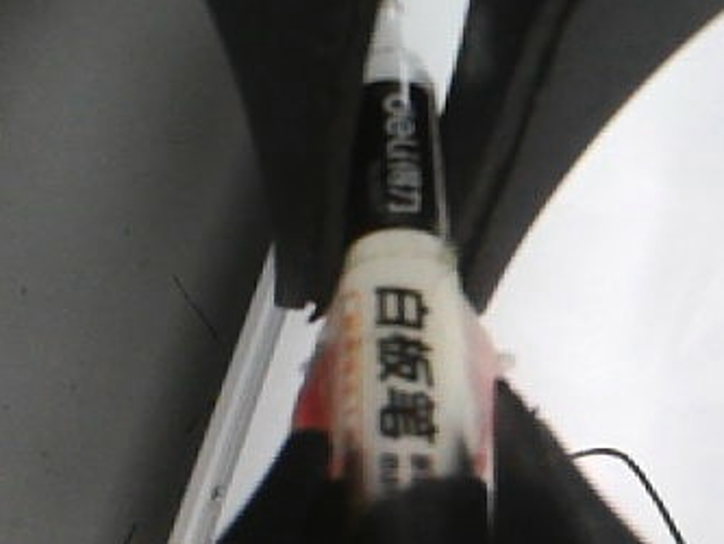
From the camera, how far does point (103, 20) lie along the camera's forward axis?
1.116 m

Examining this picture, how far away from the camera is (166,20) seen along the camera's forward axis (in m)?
1.146

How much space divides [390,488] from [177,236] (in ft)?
3.409

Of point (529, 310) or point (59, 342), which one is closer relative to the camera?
point (529, 310)

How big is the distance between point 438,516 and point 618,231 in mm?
292

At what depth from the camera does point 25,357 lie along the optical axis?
1.045m

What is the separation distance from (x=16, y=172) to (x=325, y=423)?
1006 millimetres

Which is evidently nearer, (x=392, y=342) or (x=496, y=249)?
(x=392, y=342)

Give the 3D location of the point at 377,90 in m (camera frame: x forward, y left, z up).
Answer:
(0.151, -0.002, 0.026)

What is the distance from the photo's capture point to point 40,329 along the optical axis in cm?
105.5

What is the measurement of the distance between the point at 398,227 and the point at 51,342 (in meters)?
0.972

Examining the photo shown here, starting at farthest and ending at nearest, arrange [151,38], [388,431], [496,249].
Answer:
[151,38] > [496,249] > [388,431]

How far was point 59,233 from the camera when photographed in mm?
1072

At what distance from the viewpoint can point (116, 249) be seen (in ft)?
3.596

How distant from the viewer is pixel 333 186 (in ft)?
0.432

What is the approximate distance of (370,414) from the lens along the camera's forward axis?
0.114 m

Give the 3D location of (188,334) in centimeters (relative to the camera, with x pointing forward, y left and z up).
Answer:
(112.1, 17.9, -6.3)

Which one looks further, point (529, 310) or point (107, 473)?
point (107, 473)

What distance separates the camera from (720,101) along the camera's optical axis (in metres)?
0.379

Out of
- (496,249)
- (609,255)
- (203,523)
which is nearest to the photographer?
(496,249)

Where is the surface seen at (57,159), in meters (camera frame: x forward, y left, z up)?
(1.081, 0.304, 0.112)

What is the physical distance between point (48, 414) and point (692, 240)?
81.1 cm

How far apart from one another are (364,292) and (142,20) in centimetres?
106.6
